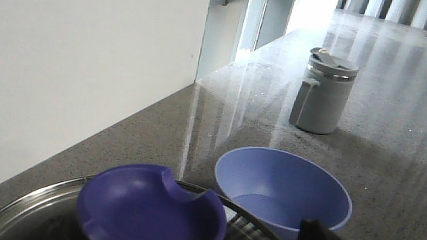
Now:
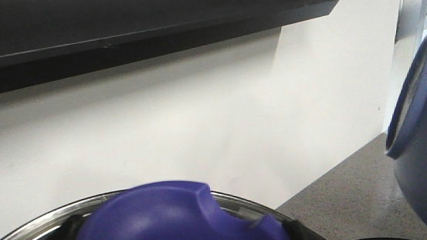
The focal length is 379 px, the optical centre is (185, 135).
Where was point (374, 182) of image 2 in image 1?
[175, 129]
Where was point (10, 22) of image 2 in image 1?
out of view
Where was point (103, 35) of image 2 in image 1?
out of view
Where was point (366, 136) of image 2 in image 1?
[177, 84]
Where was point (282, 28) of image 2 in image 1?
out of view
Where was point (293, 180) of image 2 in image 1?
[86, 121]
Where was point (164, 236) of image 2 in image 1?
moved
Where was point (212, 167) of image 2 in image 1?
out of view
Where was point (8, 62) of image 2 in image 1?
out of view
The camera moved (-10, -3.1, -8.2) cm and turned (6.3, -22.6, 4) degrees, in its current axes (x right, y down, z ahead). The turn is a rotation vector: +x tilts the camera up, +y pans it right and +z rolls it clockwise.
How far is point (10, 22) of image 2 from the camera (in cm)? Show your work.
In image 1: out of view, so can't triangulate
Depth ~ 22.9 cm
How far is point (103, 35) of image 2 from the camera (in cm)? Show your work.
In image 1: out of view, so can't triangulate
Depth ~ 26.4 cm
